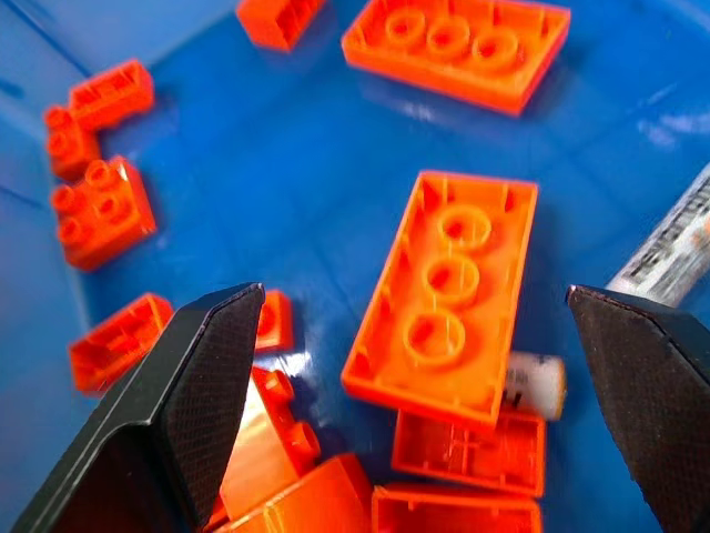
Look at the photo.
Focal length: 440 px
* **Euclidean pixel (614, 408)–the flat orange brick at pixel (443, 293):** 4.3 centimetres
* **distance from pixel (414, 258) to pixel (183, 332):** 6.4 centimetres
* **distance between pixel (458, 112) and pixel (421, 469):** 11.2 centimetres
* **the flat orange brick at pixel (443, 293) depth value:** 10.8 centimetres
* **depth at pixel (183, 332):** 7.4 centimetres
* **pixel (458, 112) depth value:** 14.8 centimetres
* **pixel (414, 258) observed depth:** 11.6 centimetres
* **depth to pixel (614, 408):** 8.6 centimetres
